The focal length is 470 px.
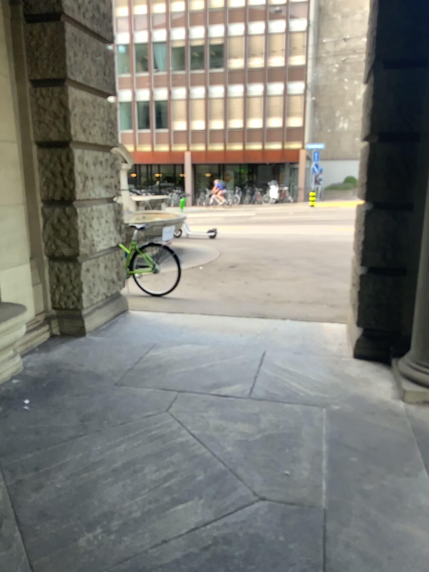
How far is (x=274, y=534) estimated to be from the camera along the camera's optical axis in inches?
76.9

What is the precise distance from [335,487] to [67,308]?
3114 millimetres

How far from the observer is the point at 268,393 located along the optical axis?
325cm

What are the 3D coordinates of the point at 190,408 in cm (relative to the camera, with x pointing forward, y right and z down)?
(303, -15, 84)

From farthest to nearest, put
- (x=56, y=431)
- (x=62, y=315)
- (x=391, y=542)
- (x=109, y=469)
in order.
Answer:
(x=62, y=315)
(x=56, y=431)
(x=109, y=469)
(x=391, y=542)

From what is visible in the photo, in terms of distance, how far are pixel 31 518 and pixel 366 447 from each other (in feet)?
5.70

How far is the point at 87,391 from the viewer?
10.7 ft

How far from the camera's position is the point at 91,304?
15.1 feet

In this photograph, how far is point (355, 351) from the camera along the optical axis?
3.89 metres

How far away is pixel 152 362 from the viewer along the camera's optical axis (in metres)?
3.80

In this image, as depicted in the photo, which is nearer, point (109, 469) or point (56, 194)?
point (109, 469)

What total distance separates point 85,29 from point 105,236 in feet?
6.18

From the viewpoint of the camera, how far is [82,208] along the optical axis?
441 centimetres

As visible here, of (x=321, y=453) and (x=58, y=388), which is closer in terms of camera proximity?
(x=321, y=453)

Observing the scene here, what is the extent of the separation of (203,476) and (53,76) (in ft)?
11.6

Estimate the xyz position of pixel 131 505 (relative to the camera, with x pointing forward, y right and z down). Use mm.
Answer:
(2125, -372, 1026)

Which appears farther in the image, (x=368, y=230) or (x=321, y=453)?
(x=368, y=230)

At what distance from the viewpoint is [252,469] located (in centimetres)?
239

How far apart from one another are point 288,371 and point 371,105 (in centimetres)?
218

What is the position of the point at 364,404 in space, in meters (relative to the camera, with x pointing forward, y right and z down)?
(3.06, 0.99, 0.82)

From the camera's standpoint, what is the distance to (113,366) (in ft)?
12.1

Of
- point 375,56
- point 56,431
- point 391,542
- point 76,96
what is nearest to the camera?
point 391,542

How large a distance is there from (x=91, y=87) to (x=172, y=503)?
11.7ft
